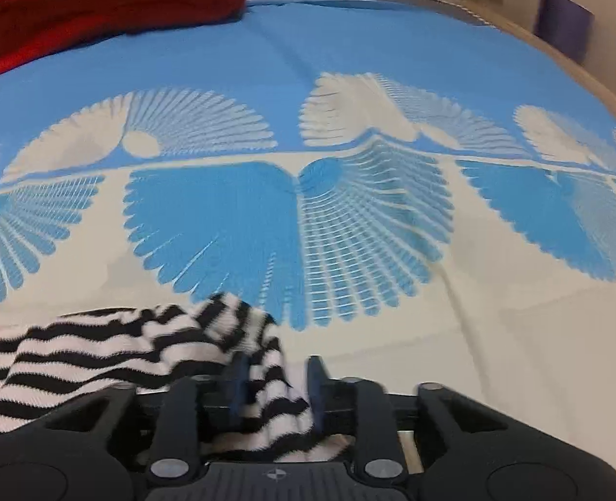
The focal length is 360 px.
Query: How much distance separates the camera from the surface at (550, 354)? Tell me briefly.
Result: 19.0 centimetres from the camera.
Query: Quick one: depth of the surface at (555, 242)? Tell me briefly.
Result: Its depth is about 26.0 centimetres.
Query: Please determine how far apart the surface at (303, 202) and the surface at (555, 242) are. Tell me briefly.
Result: My estimate is 21.8 centimetres.
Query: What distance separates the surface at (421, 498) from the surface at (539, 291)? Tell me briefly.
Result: About 23.1 centimetres, straight-line.
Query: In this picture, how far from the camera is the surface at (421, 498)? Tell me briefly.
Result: Somewhere near 4.7 centimetres.
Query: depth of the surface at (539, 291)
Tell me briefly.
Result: 22.3 centimetres or so.
